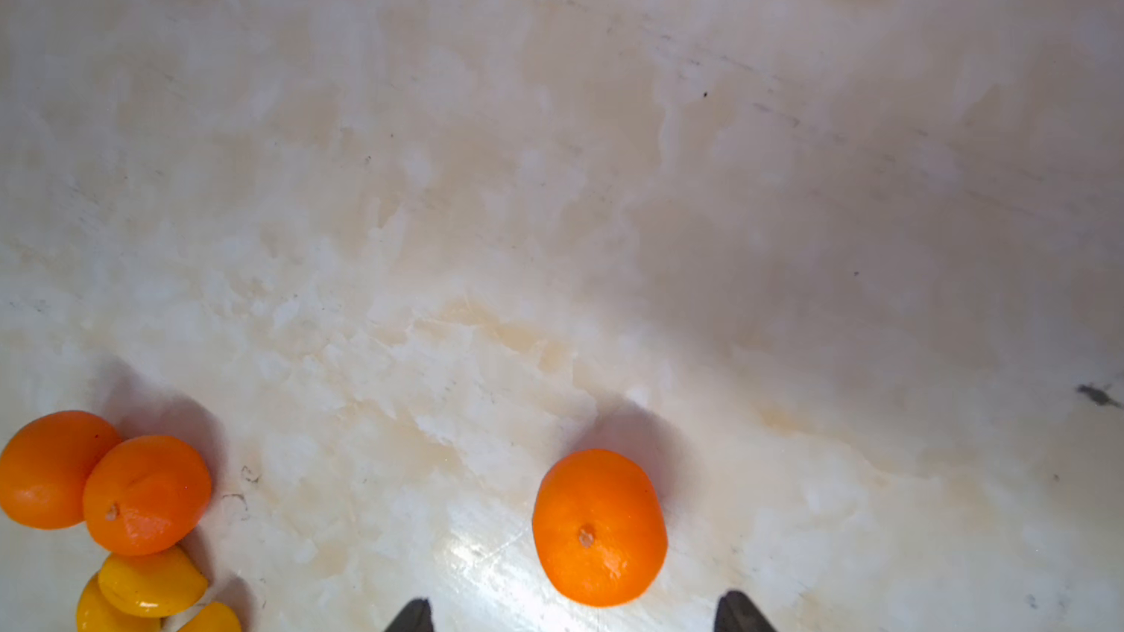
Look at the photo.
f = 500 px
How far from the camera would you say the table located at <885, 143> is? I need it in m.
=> 0.155 m.
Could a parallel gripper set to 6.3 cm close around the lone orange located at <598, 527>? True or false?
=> True.
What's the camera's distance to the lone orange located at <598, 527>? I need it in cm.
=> 14.7 cm.
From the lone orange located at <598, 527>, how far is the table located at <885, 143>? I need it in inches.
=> 5.5 in.
